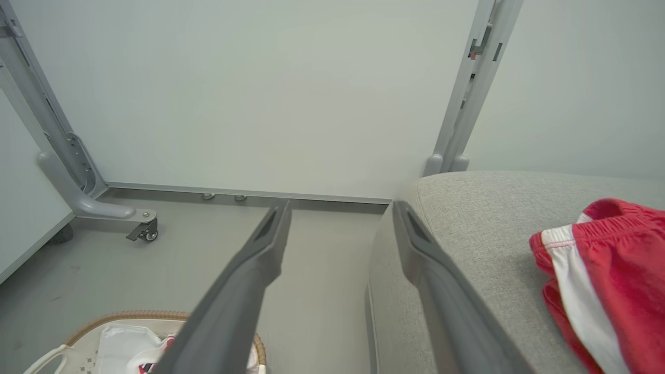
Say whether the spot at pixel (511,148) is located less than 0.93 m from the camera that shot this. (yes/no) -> yes
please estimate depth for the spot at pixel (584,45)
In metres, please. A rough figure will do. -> about 0.50 m
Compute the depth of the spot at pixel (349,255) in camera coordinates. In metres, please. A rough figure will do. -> about 0.68 m
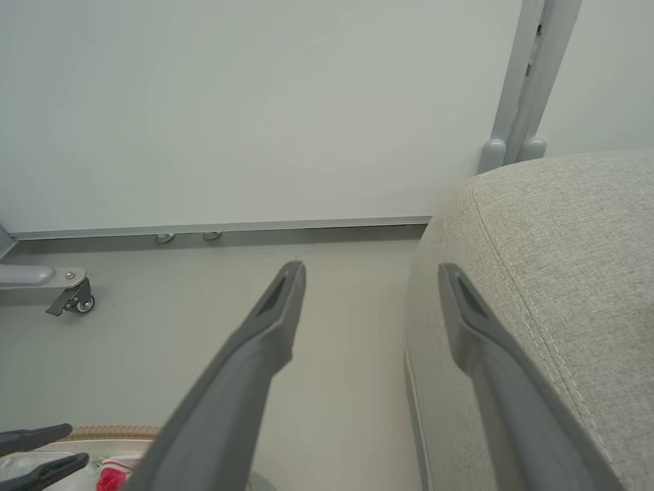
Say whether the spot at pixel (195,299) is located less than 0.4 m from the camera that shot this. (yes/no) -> no
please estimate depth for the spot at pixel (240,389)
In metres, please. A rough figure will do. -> about 0.07 m
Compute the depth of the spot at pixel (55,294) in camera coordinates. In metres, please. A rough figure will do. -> about 0.69 m
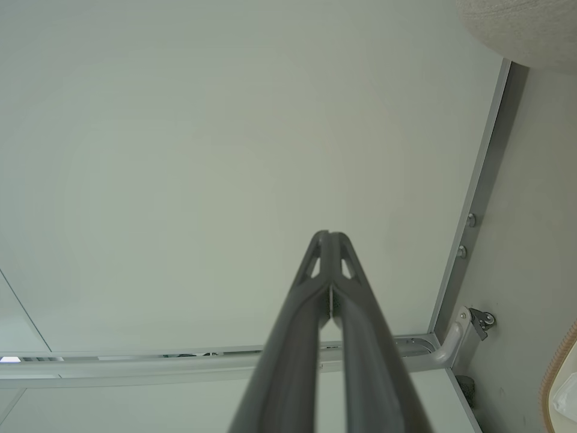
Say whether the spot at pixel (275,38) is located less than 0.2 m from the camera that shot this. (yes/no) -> no
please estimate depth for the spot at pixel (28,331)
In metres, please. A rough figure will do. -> about 0.86 m
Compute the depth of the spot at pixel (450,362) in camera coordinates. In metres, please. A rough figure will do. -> about 0.75 m
